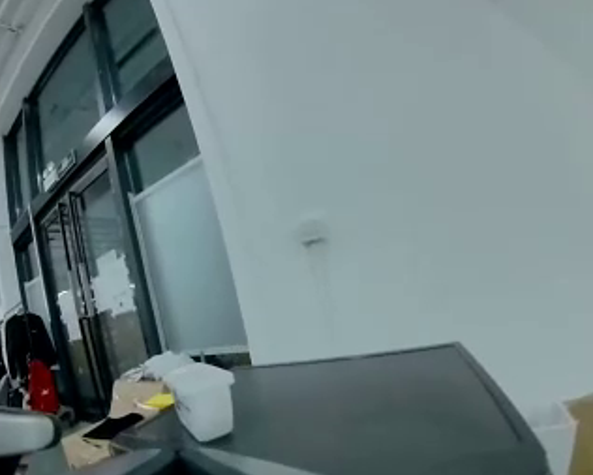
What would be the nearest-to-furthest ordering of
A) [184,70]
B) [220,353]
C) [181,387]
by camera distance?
[181,387], [184,70], [220,353]

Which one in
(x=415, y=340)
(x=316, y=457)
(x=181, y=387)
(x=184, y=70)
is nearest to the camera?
(x=316, y=457)

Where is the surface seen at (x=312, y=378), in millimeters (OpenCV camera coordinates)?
(50, 296, 585)

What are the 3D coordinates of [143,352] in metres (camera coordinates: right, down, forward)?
(-1.103, 0.842, 1.766)

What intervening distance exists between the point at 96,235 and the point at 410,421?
99.18 inches

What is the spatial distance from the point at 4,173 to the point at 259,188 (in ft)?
14.238

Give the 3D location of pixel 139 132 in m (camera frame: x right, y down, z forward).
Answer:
(-1.127, -0.880, 1.976)

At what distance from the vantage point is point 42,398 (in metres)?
1.633

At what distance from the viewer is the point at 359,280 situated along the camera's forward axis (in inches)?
42.26

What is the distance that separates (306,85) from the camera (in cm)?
116.2

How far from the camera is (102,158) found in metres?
2.019

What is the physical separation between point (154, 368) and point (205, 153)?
1.176 metres

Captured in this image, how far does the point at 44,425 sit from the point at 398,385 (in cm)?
50.6

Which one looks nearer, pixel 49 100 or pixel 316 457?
pixel 316 457

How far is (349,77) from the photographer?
111.4 centimetres

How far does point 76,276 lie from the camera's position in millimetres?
2034

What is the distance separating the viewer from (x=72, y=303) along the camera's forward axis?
2154 millimetres

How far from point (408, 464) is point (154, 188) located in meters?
2.034

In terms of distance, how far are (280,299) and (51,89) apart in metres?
3.848

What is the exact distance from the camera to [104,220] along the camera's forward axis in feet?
6.584

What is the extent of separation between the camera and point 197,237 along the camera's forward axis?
1.704m

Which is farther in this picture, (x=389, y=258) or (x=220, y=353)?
(x=220, y=353)

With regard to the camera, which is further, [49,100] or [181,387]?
[49,100]
